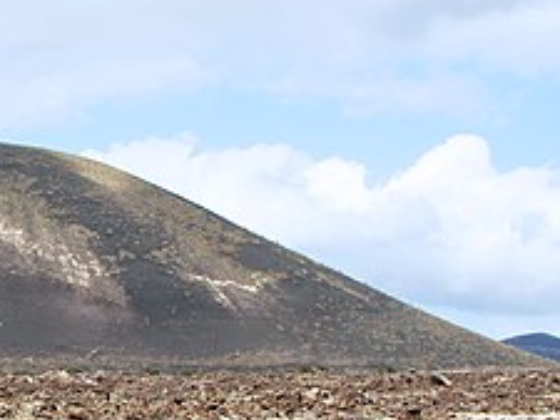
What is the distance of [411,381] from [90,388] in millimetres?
6967

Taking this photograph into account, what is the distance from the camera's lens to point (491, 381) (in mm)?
41024

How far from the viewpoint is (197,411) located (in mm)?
28462

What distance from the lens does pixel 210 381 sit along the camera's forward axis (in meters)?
42.0

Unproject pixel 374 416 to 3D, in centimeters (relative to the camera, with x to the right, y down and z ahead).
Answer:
(113, 246, 2761)

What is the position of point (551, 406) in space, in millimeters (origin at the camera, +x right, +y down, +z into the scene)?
(3624, 2626, 30760)

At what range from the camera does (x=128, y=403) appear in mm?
30057

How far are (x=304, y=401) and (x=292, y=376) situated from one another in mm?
13867

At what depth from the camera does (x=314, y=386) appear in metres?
37.9

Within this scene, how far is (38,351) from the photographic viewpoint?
251ft

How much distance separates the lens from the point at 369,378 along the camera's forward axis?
43.6 m

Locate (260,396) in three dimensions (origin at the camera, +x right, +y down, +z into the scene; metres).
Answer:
(-0.27, 2.66, 33.10)

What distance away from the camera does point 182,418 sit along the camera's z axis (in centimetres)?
2686

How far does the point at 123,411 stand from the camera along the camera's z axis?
2811 cm
